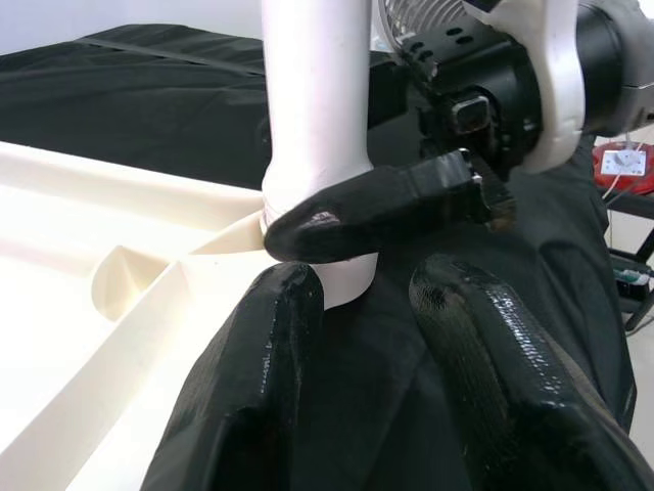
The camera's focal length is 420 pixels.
I need to know: is the surface at (x=169, y=98) nearer the camera than the surface at (x=471, y=18) is?
Options: Yes | No
No
does the surface at (x=233, y=345) sit closer to the lens than the surface at (x=295, y=231) does
Options: Yes | No
Yes
What's the distance to the surface at (x=486, y=57) from the camera position?
Options: 3.7 centimeters | 2.0 centimeters | 6.9 centimeters | 13.0 centimeters
13.0 centimeters
camera to the surface at (x=235, y=344) distance pls
Options: 6.4 centimeters | 3.4 centimeters
6.4 centimeters
I want to know how far the surface at (x=277, y=132) is from the camera.
Options: 15.0 centimeters | 41.6 centimeters | 25.0 centimeters | 9.0 centimeters
15.0 centimeters
Distance, the surface at (x=233, y=345) to the surface at (x=295, y=231)?
Options: 6.5 centimeters | 1.3 centimeters | 3.0 centimeters
6.5 centimeters
